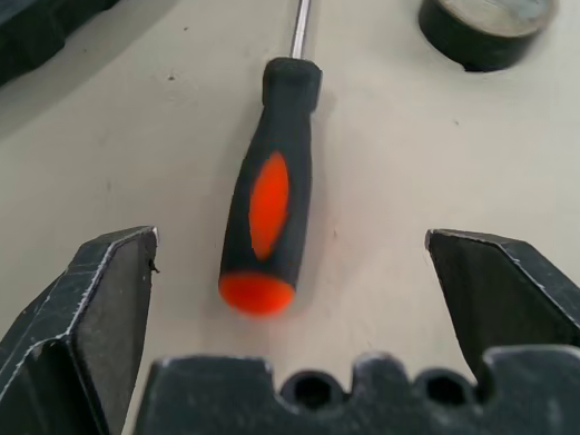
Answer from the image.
viewer distance to the spot at (543, 323) - 7 cm.
the spot at (10, 82) depth value - 17 cm.
depth reading for the spot at (200, 79) - 18 cm.
the spot at (153, 188) distance from lens - 15 cm.
farther from viewpoint the spot at (287, 314) vs the spot at (548, 323) - The spot at (287, 314).
the spot at (261, 142) depth from viewpoint - 15 cm.
